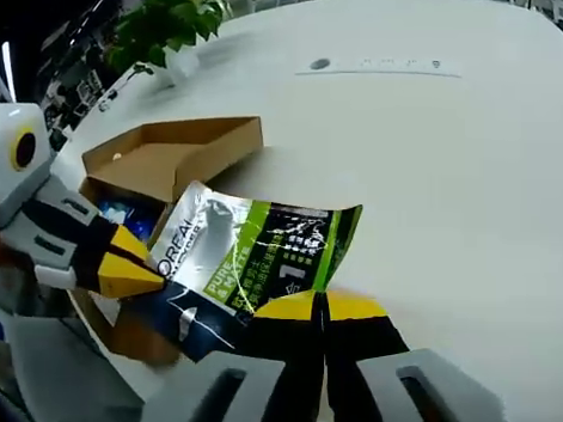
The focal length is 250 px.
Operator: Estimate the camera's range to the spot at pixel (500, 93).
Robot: about 0.230m
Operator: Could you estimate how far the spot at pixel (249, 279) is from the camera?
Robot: about 0.152m
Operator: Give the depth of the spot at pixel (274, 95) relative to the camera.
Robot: about 0.399m
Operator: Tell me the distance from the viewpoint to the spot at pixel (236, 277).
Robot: about 0.156m
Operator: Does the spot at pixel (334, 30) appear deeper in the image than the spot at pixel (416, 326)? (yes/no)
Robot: yes
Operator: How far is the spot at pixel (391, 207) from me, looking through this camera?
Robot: about 0.227m
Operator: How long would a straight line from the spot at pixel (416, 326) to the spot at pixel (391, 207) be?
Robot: about 0.116m
